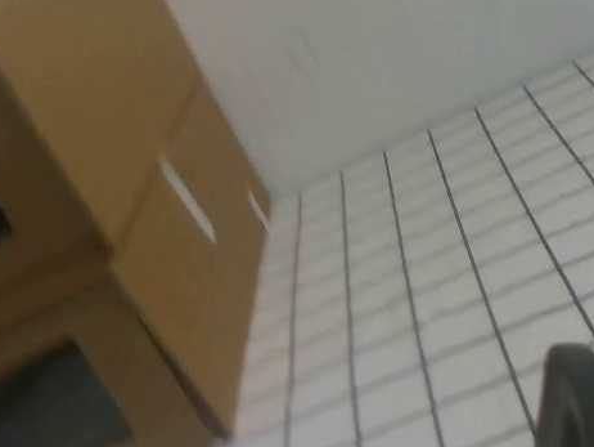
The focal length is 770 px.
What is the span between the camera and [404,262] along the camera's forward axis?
59.0 cm

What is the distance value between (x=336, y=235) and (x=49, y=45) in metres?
0.302

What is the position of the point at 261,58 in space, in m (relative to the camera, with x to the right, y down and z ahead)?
(-0.034, -0.159, 0.755)

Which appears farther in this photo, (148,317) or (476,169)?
(476,169)

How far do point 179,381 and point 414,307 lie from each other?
16.7 centimetres

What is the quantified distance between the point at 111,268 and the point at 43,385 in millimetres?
104

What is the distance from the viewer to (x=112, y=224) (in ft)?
1.564

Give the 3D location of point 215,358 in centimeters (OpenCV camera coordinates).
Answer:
(-5.7, 9.5, 54.2)

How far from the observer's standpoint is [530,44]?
74.7cm

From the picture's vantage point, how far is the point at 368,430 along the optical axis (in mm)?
452

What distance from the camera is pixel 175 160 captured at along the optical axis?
2.000ft

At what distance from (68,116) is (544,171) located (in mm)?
350

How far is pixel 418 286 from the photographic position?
1.805 ft

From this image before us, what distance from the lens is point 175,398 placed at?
501 mm

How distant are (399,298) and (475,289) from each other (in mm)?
59

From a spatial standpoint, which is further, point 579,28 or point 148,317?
point 579,28

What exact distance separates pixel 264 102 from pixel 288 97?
2.5 cm

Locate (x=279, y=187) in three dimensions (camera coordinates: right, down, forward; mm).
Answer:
(-18, -38, 816)

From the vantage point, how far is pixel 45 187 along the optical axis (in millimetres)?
451

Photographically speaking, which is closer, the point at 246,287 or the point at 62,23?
the point at 62,23

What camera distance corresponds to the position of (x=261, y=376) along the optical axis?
56.1 centimetres
